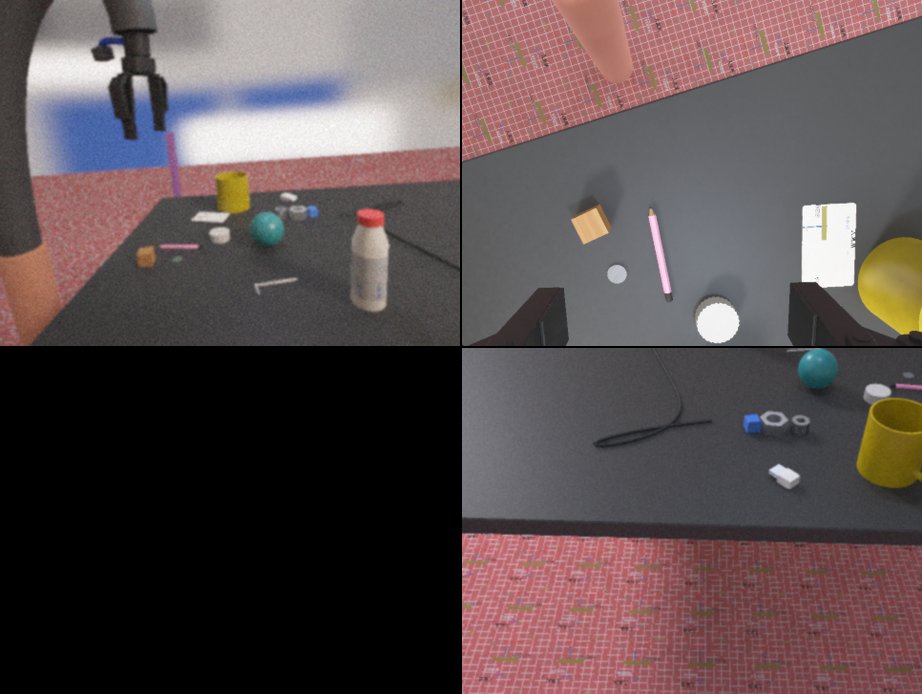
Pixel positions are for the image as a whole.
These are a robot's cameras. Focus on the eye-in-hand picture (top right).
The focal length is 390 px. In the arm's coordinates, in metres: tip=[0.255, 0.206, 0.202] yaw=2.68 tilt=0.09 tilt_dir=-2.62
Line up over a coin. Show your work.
Coin: at (617, 273)
Spot straight below the gripper: (661, 212)
Gap right in the image ≈ -0.046 m
Gap up in the image ≈ -0.060 m
Image right, in the arm's axes = (cos(yaw), sin(yaw)) = (cos(2.68), sin(2.68)) = (-0.895, 0.445)
Image up, in the arm's axes = (-sin(yaw), cos(yaw)) = (-0.445, -0.895)
Move = gap right × image right + gap up × image up = -0.046 × (-0.895, 0.445) + (-0.060) × (-0.445, -0.895) = (0.068, 0.033) m
Goal = tip + move = (0.255, 0.206) + (0.068, 0.033) = (0.323, 0.239) m
Length of the move = √(0.068² + 0.033²) = 0.076 m
Already lined up (within 0.02 m)? 0.076 ≥ 0.02, so no
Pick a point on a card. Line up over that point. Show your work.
Card: at (829, 244)
Spot straight below the gripper: (661, 212)
Gap right in the image ≈ 0.169 m
Gap up in the image ≈ -0.038 m
Image right, in the arm's axes = (cos(yaw), sin(yaw)) = (cos(2.68), sin(2.68)) = (-0.895, 0.445)
Image up, in the arm's axes = (-sin(yaw), cos(yaw)) = (-0.445, -0.895)
Move = gap right × image right + gap up × image up = 0.169 × (-0.895, 0.445) + (-0.038) × (-0.445, -0.895) = (-0.134, 0.109) m
Goal = tip + move = (0.255, 0.206) + (-0.134, 0.109) = (0.121, 0.315) m
Length of the move = √((-0.134)² + 0.109²) = 0.173 m
Already lined up (within 0.02 m)? 0.173 ≥ 0.02, so no
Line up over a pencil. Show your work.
Pencil: at (659, 255)
Spot straight below the gripper: (661, 212)
Gap right in the image ≈ -0.003 m
Gap up in the image ≈ -0.042 m
Image right, in the arm's axes = (cos(yaw), sin(yaw)) = (cos(2.68), sin(2.68)) = (-0.895, 0.445)
Image up, in the arm's axes = (-sin(yaw), cos(yaw)) = (-0.445, -0.895)
Move = gap right × image right + gap up × image up = -0.003 × (-0.895, 0.445) + (-0.042) × (-0.445, -0.895) = (0.021, 0.036) m
Goal = tip + move = (0.255, 0.206) + (0.021, 0.036) = (0.276, 0.242) m
Length of the move = √(0.021² + 0.036²) = 0.042 m
Already lined up (within 0.02 m)? 0.042 ≥ 0.02, so no
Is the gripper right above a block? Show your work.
Block: at (591, 224)
Spot straight below the gripper: (661, 212)
Gap right in the image ≈ -0.065 m
Gap up in the image ≈ -0.004 m
Image right, in the arm's axes = (cos(yaw), sin(yaw)) = (cos(2.68), sin(2.68)) = (-0.895, 0.445)
Image up, in the arm's axes = (-sin(yaw), cos(yaw)) = (-0.445, -0.895)
Move = gap right × image right + gap up × image up = -0.065 × (-0.895, 0.445) + (-0.004) × (-0.445, -0.895) = (0.060, -0.025) m
Goal = tip + move = (0.255, 0.206) + (0.060, -0.025) = (0.315, 0.181) m
Length of the move = √(0.060² + (-0.025)²) = 0.065 m
Lined up (within 0.02 m)? 0.065 ≥ 0.02, so no
